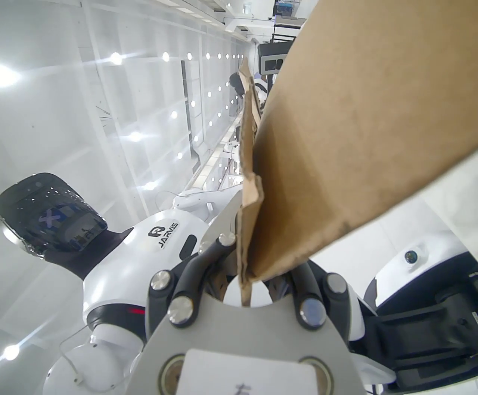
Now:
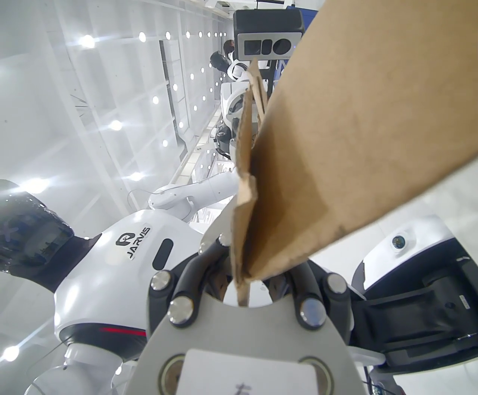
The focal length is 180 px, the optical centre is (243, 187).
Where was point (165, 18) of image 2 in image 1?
[187, 41]
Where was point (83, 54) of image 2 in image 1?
[111, 70]
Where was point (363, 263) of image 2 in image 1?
[375, 279]
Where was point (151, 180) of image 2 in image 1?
[163, 190]
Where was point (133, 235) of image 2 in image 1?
[163, 228]
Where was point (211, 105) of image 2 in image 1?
[225, 121]
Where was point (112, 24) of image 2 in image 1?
[139, 44]
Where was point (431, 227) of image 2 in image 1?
[444, 242]
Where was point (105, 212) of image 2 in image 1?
[118, 218]
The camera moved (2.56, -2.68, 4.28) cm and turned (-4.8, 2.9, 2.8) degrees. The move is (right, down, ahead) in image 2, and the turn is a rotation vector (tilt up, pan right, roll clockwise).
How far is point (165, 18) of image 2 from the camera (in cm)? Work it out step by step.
Match in image 1: (187, 41)
Lens distortion: too large to triangulate
Depth by eye: about 429.7 cm
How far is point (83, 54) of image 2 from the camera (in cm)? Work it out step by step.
Match in image 1: (111, 70)
Lens distortion: too large to triangulate
Depth by eye: about 272.3 cm
